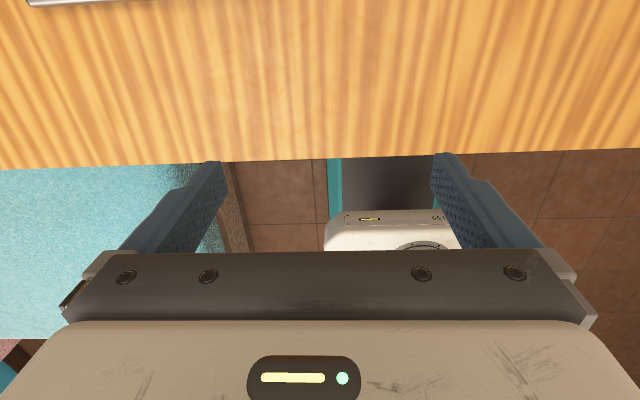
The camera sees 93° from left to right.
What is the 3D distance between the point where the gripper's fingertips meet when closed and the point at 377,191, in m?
0.980

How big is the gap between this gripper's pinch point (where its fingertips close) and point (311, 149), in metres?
0.378

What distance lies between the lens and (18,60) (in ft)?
1.546

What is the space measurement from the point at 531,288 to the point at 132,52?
0.567 metres

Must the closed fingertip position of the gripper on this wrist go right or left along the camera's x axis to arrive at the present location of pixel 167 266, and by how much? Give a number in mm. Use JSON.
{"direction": "left", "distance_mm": 42}

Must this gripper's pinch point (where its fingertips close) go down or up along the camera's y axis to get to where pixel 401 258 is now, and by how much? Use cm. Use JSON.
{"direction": "down", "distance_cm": 2.9}

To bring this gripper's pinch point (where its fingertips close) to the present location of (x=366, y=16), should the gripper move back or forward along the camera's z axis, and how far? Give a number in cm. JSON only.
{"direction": "forward", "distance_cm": 25.8}

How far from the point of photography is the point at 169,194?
0.434 ft

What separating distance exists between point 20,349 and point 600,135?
350.8 cm

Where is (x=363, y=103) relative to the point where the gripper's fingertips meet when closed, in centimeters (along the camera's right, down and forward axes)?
(6.7, -14.1, 32.3)

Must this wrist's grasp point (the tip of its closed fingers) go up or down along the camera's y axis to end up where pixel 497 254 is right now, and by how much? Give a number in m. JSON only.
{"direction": "down", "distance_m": 0.028}

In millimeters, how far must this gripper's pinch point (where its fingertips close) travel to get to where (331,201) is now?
1052

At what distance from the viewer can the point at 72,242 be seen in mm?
1063

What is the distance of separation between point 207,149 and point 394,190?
747 mm

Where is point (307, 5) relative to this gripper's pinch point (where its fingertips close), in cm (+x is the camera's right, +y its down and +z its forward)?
(-2.1, -25.3, 25.4)

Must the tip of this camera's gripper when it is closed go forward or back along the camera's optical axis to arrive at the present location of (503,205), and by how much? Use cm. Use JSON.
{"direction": "back", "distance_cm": 5.1}

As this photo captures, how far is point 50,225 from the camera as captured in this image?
3.359ft

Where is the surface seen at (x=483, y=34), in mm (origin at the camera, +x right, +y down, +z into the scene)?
(231, -234, 428)

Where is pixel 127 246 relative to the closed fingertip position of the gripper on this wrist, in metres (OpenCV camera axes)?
(-0.069, 0.030, -0.059)

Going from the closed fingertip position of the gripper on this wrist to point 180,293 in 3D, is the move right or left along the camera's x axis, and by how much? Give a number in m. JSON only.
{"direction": "left", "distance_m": 0.035}
